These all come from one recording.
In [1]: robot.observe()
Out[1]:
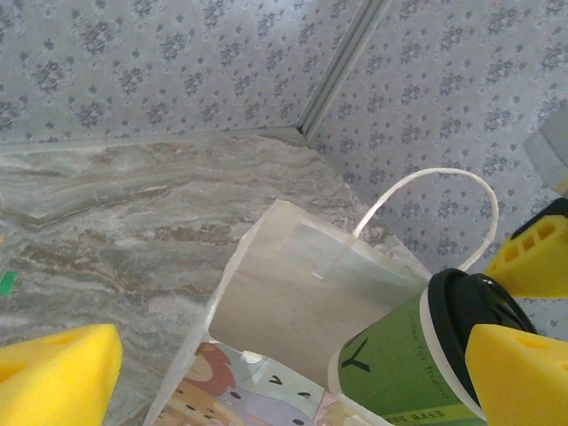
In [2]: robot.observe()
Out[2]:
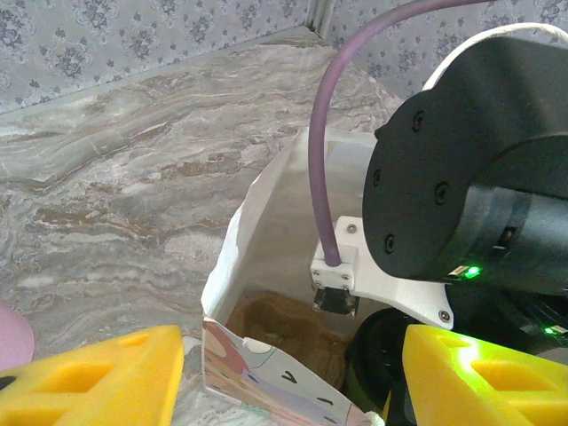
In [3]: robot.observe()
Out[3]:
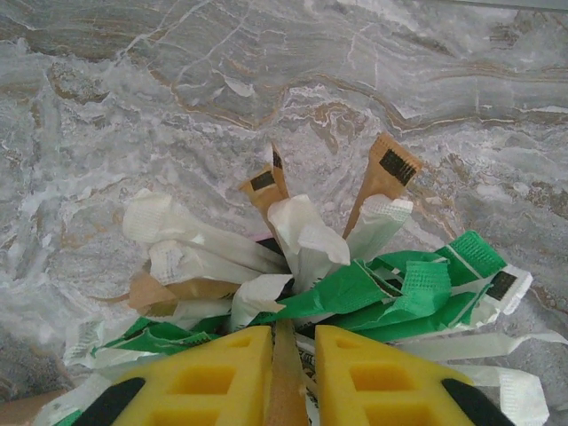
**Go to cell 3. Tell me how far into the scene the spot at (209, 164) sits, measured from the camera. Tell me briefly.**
Estimated at 30.9 cm.

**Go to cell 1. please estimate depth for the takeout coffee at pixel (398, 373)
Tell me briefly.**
The depth is 19.1 cm.

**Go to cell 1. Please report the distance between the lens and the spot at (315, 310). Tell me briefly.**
The spot at (315, 310) sits about 30.1 cm away.

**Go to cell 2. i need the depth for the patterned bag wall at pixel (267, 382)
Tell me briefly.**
Approximately 16.5 cm.

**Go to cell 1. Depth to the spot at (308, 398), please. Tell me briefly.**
The camera is 16.9 cm from the spot at (308, 398).

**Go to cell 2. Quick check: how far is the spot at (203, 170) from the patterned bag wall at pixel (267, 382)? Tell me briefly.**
About 38.3 cm, straight-line.

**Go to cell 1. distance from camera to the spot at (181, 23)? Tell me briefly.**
Roughly 54.4 cm.

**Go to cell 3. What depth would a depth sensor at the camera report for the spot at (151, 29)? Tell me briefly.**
About 31.6 cm.

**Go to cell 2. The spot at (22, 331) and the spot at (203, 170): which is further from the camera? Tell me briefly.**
It would be the spot at (203, 170).

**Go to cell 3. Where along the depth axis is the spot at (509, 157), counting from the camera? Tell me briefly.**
Maybe 34.4 cm.

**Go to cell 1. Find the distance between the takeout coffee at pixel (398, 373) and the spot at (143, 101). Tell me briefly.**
About 59.3 cm.

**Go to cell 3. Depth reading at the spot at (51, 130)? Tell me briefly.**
The camera is 29.6 cm from the spot at (51, 130).

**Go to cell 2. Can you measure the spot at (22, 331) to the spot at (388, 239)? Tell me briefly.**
That's roughly 36.8 cm.

